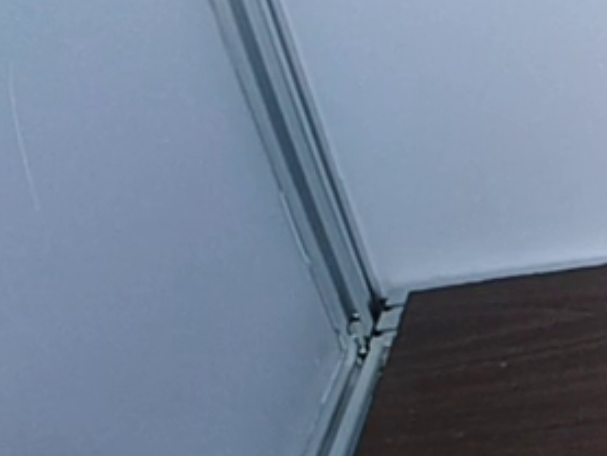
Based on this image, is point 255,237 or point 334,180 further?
point 334,180

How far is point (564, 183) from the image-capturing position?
443 millimetres

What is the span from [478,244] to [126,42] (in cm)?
26.4

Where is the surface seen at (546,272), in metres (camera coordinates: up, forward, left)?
(-0.027, 0.446, -0.153)

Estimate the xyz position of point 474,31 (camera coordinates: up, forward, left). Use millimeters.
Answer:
(118, 422, -97)

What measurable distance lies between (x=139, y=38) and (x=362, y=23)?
0.493ft

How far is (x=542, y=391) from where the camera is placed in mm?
341

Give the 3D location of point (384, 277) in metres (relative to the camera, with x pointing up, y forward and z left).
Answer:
(-0.035, 0.513, -0.057)

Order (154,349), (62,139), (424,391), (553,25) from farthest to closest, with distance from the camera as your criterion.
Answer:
(553,25) > (424,391) > (154,349) > (62,139)

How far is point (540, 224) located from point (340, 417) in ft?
0.595

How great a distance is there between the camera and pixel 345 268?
489mm

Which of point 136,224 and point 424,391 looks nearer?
point 136,224

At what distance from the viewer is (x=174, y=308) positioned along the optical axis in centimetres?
33.2

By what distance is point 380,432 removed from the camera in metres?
0.361

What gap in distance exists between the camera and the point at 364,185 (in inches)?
19.22

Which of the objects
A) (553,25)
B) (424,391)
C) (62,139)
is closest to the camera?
(62,139)

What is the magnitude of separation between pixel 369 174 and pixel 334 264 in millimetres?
63

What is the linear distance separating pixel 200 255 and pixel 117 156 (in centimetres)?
6.9

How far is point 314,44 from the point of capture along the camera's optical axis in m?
0.458

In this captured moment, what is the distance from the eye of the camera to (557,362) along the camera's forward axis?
35.6 cm

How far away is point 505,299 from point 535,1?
180 millimetres

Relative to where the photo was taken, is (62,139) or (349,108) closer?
(62,139)

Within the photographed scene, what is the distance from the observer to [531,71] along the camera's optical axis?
42.0cm
